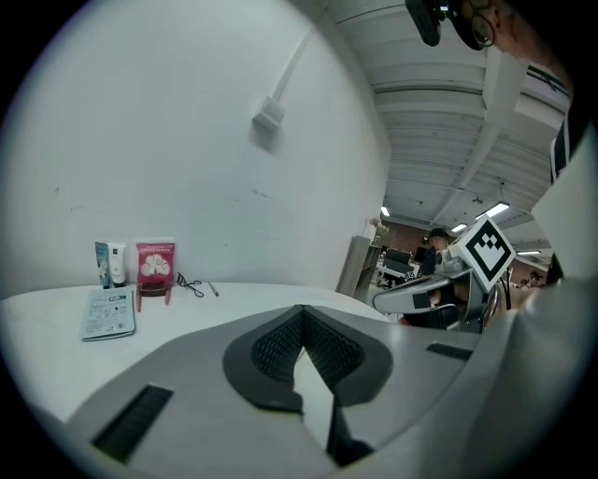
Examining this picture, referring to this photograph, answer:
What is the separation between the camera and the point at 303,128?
51.5 cm

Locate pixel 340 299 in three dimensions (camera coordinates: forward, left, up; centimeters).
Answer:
(53.3, -16.9, -25.3)

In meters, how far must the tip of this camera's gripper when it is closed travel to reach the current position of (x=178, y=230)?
0.38

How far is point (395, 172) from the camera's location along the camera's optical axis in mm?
2356

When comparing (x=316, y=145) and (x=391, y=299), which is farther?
(x=316, y=145)

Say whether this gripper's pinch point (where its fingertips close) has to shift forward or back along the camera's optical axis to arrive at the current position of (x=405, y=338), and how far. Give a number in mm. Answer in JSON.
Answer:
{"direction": "back", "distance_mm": 61}

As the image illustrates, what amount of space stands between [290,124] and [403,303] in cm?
63.6

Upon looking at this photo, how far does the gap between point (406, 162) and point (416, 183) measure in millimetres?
787

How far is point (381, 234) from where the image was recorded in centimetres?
169.7

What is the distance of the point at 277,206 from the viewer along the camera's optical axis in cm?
53.6

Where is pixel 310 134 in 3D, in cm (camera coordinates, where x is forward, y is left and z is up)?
(55.4, -5.4, 46.8)

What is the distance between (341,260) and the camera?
1.17 metres

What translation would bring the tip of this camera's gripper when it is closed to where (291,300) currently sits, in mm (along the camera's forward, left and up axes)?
(337, 34, -158)

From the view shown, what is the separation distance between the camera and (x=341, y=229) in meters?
1.01

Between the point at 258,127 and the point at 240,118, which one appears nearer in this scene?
the point at 240,118

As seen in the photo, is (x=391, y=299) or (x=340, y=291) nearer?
(x=391, y=299)

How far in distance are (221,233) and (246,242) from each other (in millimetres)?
94

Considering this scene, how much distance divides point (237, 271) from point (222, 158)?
0.37 meters

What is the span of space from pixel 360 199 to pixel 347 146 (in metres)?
0.50

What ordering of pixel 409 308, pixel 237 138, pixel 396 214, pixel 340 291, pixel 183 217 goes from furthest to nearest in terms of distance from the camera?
pixel 396 214 > pixel 340 291 > pixel 237 138 > pixel 183 217 > pixel 409 308

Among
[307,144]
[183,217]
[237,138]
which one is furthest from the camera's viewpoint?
[307,144]

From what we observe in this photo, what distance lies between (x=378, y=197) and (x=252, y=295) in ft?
6.19

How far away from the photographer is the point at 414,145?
148.7 centimetres

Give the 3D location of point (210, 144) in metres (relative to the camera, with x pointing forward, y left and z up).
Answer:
(0.304, 0.238, 0.252)

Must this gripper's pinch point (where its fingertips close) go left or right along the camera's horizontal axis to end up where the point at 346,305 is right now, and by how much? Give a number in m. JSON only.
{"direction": "right", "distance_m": 0.174}

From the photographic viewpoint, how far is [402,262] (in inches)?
118.31

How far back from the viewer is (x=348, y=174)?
2.969 ft
